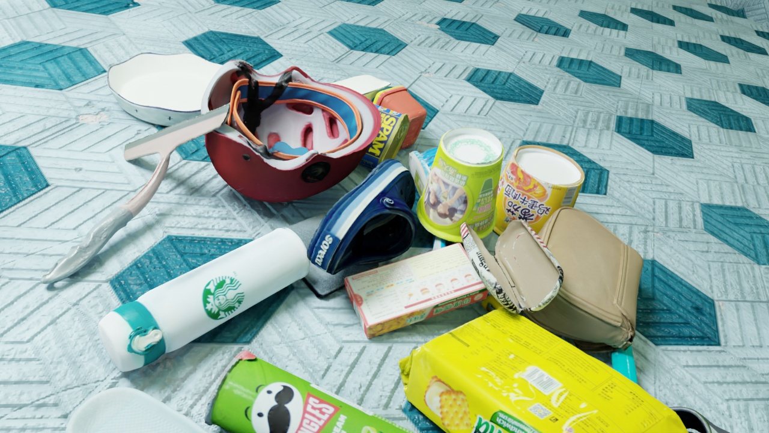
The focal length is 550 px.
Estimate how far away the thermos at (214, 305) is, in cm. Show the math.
Opposite edges: (105, 350), (306, 249)
Real size across the view ≈ 23.8 cm
Size in the image = sqrt((306 - 105)^2 + (350 - 249)^2) = 225 px
Distance from the camera = focal length * real size / size in the image = 550 * 23.8 / 225 = 58.2 cm
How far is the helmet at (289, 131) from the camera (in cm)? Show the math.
Opposite edges: (206, 134), (377, 133)
Real size across the view ≈ 24.1 cm
Size in the image = sqrt((377 - 206)^2 + (134 - 133)^2) = 171 px
Distance from the camera = focal length * real size / size in the image = 550 * 24.1 / 171 = 77.5 cm
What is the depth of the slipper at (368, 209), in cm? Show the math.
Opposite edges: (313, 264), (411, 176)
Real size across the view ≈ 16.3 cm
Size in the image = sqrt((411 - 313)^2 + (264 - 176)^2) = 132 px
Distance from the camera = focal length * real size / size in the image = 550 * 16.3 / 132 = 67.9 cm
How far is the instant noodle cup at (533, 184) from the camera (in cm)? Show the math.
Opposite edges: (498, 183), (583, 183)
Real size across the view ≈ 12.8 cm
Size in the image = 583 - 498 = 85 px
Distance from the camera = focal length * real size / size in the image = 550 * 12.8 / 85 = 82.8 cm
